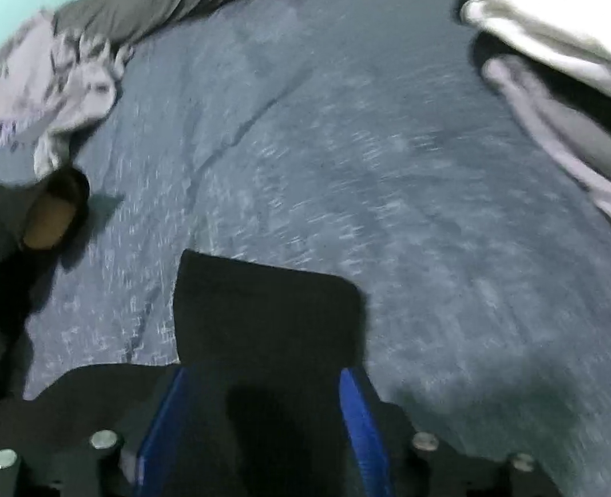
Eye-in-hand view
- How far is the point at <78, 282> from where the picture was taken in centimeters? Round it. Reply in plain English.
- The depth of the point at <78, 282> is 27 cm.
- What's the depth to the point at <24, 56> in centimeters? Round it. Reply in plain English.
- The point at <24, 56> lies at roughly 54 cm from the camera.
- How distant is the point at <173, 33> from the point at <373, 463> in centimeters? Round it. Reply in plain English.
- The segment joining the point at <373, 463> and the point at <173, 33> has a length of 79 cm.
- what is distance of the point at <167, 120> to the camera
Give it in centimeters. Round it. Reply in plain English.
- The distance between the lens and the point at <167, 120> is 39 cm.
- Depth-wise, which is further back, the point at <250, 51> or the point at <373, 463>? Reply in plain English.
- Comparing how far the point at <250, 51> and the point at <373, 463> are from the camera, the farther is the point at <250, 51>.
